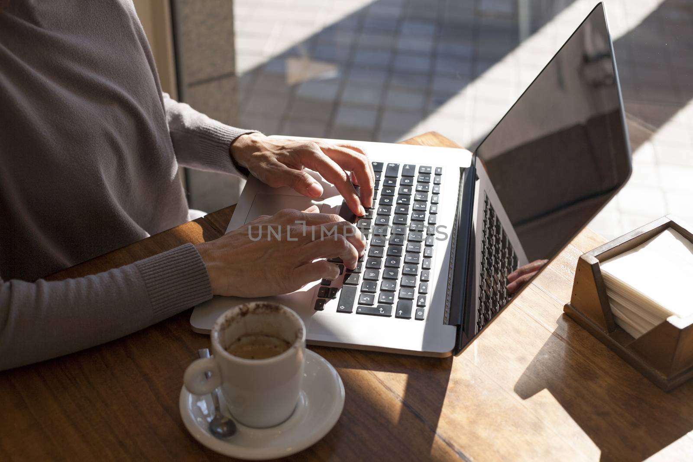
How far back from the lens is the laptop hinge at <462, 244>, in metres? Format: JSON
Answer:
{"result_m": 0.941}
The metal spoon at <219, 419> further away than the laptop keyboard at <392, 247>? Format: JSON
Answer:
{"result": false}
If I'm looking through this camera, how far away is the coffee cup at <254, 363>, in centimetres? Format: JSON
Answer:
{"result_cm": 71.1}
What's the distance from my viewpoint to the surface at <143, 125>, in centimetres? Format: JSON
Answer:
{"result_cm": 106.2}
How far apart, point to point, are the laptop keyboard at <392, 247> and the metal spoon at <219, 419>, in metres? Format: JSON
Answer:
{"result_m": 0.269}
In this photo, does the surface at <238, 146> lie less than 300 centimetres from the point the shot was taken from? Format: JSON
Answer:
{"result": true}
